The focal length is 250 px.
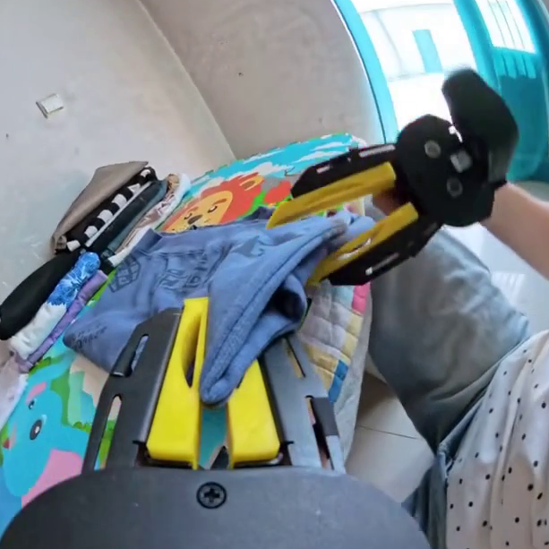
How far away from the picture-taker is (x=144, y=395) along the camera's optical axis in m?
0.064

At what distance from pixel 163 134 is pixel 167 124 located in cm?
10.5

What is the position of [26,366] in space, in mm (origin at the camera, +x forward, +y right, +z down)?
(484, -751, 280)

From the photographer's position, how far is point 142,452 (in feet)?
0.166

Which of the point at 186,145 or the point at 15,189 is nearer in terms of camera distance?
the point at 15,189

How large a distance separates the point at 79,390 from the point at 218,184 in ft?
2.800

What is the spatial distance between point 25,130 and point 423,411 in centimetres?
174.5

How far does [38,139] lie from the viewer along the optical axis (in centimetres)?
74.6

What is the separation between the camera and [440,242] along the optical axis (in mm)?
424

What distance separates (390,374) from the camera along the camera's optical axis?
51.4 centimetres

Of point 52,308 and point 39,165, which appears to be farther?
point 39,165

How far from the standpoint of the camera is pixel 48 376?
443mm

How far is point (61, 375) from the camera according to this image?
1.404ft

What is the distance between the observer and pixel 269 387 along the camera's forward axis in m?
0.077

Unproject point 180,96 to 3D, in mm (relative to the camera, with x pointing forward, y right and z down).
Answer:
(1580, -639, -1391)

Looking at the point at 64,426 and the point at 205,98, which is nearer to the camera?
the point at 64,426

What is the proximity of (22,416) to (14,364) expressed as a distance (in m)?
0.368

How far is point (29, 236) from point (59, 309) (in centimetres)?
53.3

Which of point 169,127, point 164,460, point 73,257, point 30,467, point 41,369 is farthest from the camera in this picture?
point 169,127

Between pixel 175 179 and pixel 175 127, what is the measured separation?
0.856 m

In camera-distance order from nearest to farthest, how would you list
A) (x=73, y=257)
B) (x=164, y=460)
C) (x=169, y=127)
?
(x=164, y=460), (x=73, y=257), (x=169, y=127)

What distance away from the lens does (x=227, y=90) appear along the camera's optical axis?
1.700m

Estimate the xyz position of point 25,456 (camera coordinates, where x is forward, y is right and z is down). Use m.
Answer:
(0.254, -0.496, 0.382)
